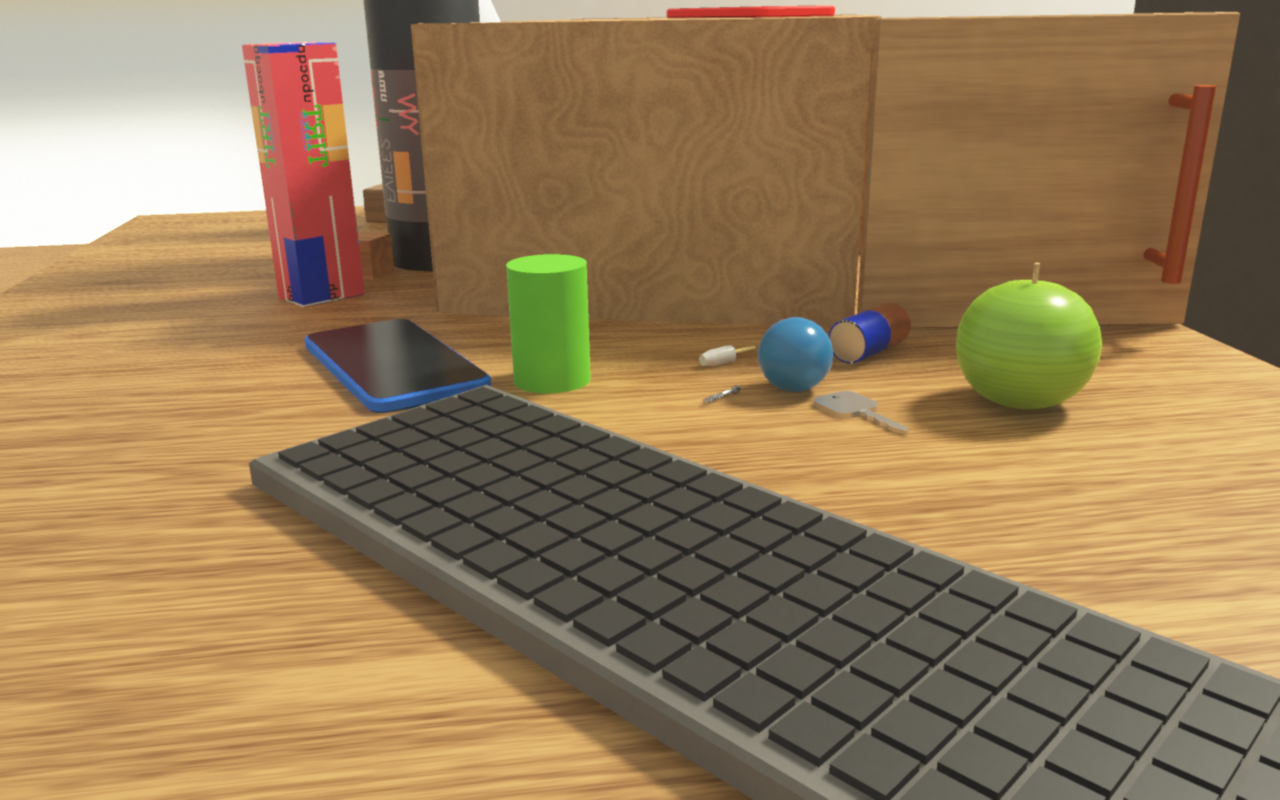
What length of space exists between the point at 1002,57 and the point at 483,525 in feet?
1.38

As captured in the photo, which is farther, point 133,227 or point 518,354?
point 133,227

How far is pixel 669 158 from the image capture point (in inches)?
25.12

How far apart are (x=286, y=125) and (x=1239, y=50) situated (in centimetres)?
91.0

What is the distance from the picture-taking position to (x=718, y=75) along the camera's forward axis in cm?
61.5

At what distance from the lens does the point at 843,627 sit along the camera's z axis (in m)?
0.31

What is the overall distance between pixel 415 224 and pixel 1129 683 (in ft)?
2.14

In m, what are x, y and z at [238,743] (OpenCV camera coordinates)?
(-0.114, 0.098, 0.288)

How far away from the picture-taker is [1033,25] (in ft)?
1.91

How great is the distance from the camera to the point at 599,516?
0.38m

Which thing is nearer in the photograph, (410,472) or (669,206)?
(410,472)

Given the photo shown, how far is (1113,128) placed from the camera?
1.976 ft

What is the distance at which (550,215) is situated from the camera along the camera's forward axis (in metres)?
0.67

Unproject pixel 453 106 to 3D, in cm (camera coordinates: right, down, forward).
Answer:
(-11.9, -18.8, 65.0)

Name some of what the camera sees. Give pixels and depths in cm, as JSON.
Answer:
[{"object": "phone", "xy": [394, 364], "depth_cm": 57.6}, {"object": "keyboard", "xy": [775, 620], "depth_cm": 31.2}]

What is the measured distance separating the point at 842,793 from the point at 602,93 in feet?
1.59

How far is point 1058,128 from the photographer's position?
1.976ft

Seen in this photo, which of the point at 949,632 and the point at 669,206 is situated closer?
the point at 949,632
